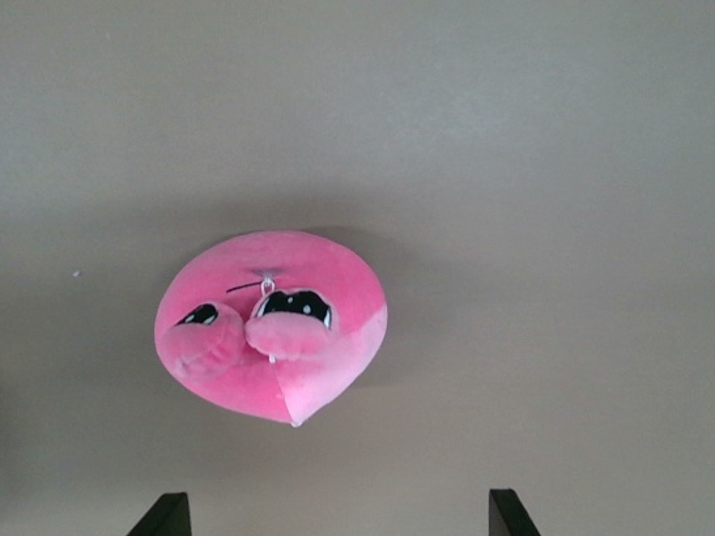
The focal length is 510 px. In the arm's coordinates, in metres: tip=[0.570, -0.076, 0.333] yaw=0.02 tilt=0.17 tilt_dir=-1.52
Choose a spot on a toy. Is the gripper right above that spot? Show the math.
Toy: pixel (271, 320)
Spot straight below the gripper: (354, 313)
Offset right in the image ≈ -0.050 m
Offset up in the image ≈ 0.014 m
Image right, in the arm's axes = (cos(yaw), sin(yaw)) = (cos(0.02), sin(0.02)) = (1.000, 0.020)
Image up, in the arm's axes = (-sin(yaw), cos(yaw)) = (-0.020, 1.000)
Move = offset right · image right + offset up · image up = -0.050 · (1.000, 0.020) + 0.014 · (-0.020, 1.000) = (-0.050, 0.013) m
Goal = tip + move = (0.570, -0.076) + (-0.050, 0.013) = (0.520, -0.063) m
Length of the move = √((-0.050)² + 0.013²) = 0.052 m
Lined up (within 0.02 m)? 0.052 ≥ 0.02, so no
